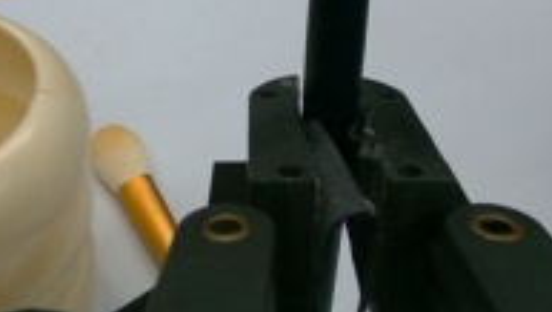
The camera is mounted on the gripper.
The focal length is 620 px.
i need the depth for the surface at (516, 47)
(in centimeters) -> Estimated at 41.8 centimeters.
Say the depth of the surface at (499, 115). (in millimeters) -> 362 millimeters.
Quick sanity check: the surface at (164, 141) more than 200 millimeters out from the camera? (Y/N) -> Y.
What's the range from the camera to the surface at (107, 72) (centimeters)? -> I'd say 33.1 centimeters.
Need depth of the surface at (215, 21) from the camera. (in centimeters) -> Somewhere near 38.1 centimeters.
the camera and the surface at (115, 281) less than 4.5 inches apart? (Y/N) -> N.
